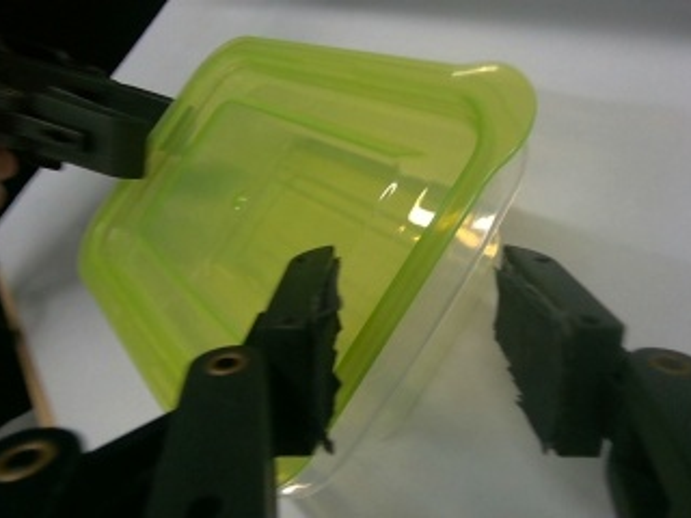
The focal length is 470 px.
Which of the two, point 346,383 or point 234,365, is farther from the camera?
point 346,383

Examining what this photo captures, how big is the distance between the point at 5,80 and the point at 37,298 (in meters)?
0.16

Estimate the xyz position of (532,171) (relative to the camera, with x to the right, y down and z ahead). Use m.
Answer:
(0.059, -0.028, 0.145)

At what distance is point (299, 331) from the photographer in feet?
0.24

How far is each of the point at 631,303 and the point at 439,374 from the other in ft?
0.18

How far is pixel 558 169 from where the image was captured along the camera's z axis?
140 millimetres

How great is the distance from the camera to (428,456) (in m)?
0.13

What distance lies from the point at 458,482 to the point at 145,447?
3.51 inches

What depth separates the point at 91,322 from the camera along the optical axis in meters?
0.27

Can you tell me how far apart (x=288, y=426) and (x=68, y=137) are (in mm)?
186

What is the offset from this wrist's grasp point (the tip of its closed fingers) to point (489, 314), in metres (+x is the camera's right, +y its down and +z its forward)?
(0.025, 0.010, 0.024)

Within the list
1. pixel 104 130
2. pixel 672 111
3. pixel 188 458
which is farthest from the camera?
pixel 104 130

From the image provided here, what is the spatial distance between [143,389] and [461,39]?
205 millimetres

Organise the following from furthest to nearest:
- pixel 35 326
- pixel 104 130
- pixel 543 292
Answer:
pixel 35 326
pixel 104 130
pixel 543 292

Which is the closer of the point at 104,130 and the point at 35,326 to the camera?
the point at 104,130

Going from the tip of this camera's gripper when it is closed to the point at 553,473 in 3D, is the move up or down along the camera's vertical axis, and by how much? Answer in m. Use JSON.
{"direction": "down", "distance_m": 0.046}

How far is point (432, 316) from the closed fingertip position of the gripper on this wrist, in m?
0.03

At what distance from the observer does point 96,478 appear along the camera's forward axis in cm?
5.9

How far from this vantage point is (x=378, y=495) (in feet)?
0.44

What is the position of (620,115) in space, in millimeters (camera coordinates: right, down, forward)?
(83, -43, 135)

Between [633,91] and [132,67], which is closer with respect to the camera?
[633,91]

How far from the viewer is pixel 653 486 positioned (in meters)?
0.06

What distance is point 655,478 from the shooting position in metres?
0.06

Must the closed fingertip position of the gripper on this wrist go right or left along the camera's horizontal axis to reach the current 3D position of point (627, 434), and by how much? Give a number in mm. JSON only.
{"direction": "right", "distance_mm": 23}

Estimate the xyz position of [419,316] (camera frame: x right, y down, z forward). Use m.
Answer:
(0.023, 0.018, 0.145)

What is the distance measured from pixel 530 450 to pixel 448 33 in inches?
6.43

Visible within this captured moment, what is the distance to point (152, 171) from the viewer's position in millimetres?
203
